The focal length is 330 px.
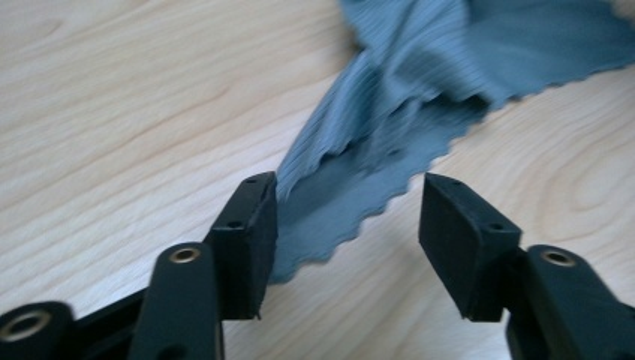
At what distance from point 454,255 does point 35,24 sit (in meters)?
0.22

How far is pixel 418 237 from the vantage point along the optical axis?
0.11 m

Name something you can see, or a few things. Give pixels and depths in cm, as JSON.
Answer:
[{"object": "slate blue-grey cloth", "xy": [420, 68], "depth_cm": 13.0}]

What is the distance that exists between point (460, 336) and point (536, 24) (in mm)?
169

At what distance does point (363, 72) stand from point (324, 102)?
20 mm

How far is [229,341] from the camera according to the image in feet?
0.31

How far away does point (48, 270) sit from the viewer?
103 millimetres

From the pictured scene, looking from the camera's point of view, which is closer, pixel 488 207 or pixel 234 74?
pixel 488 207

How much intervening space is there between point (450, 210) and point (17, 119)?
6.70 inches

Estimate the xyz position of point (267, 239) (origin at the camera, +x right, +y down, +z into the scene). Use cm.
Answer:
(-1.3, 1.5, 8.4)

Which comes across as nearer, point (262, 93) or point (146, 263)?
point (146, 263)

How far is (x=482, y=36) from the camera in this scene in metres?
0.17

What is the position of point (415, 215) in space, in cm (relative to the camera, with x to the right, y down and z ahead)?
(3.7, 1.3, 11.9)

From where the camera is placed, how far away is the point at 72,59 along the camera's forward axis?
0.509ft

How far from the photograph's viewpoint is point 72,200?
0.12 m

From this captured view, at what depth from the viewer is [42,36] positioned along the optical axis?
6.40 inches

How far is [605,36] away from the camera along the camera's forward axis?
17.6cm
